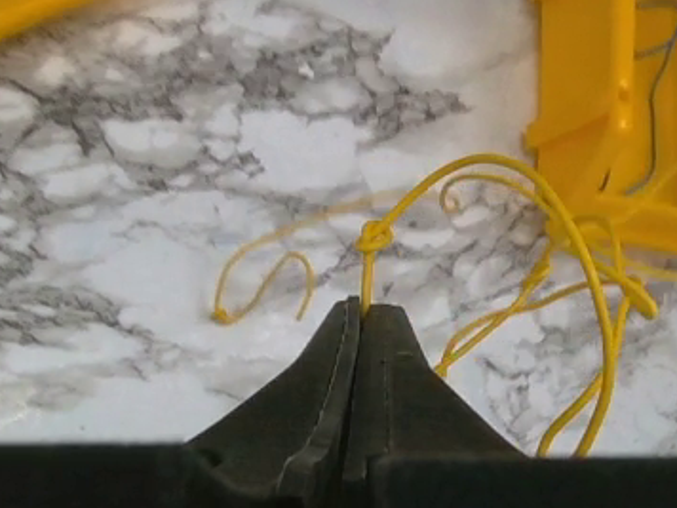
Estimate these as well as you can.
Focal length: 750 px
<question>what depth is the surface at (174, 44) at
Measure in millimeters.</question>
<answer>around 340 millimeters</answer>
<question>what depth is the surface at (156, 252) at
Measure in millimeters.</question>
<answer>around 315 millimeters</answer>
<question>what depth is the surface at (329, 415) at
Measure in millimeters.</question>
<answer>around 90 millimeters</answer>
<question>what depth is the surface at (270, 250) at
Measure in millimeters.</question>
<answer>around 333 millimeters</answer>
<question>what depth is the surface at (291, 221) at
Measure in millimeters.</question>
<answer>around 340 millimeters</answer>
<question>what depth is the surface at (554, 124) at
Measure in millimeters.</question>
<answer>around 368 millimeters</answer>
